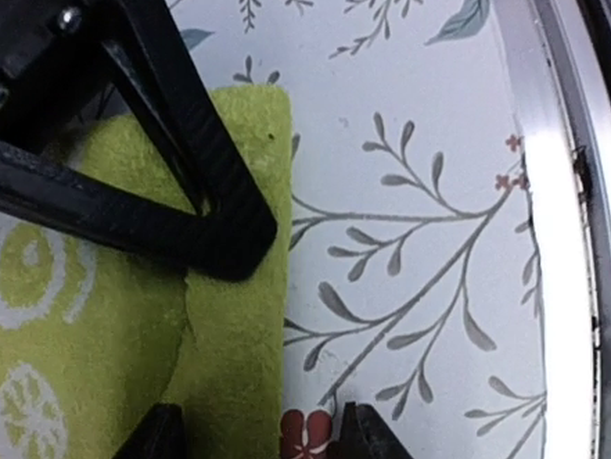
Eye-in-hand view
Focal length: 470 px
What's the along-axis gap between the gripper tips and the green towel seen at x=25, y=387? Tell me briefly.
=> Around 1.6 cm to go.
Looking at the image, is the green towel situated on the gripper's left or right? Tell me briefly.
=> Left.
